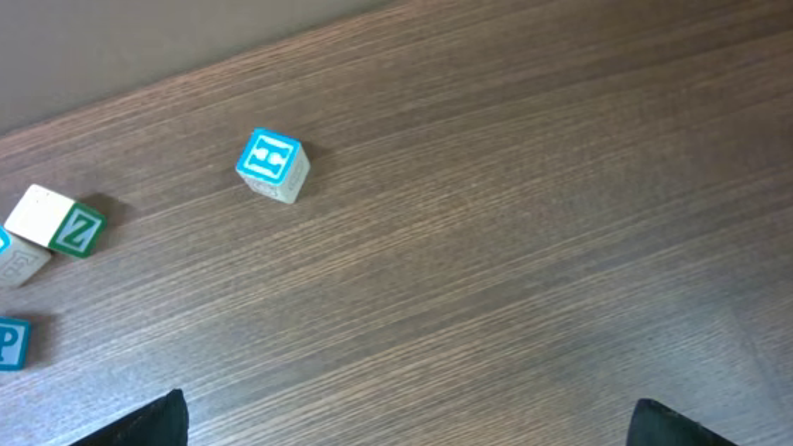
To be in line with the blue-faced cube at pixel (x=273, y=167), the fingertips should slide 8.1 cm left.
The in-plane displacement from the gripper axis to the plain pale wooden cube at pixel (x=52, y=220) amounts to 20.7 cm left and 2.1 cm down.
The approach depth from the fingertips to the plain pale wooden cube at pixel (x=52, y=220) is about 17.3 cm.
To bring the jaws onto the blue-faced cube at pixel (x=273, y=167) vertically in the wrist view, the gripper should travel 0.5 cm up.
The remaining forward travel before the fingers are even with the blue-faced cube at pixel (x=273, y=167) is 19.5 cm.
